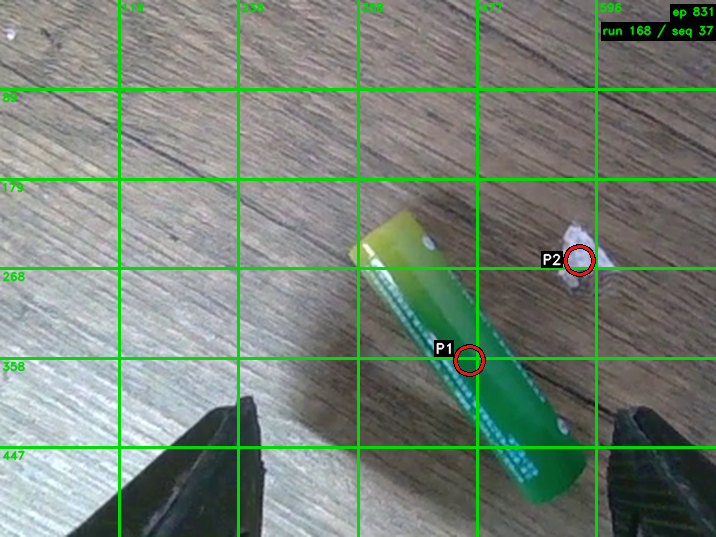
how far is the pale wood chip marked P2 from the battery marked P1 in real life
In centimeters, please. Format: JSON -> {"result_cm": 2.1}
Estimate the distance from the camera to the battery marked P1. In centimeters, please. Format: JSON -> {"result_cm": 9.5}
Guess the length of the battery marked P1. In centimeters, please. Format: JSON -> {"result_cm": 4.3}
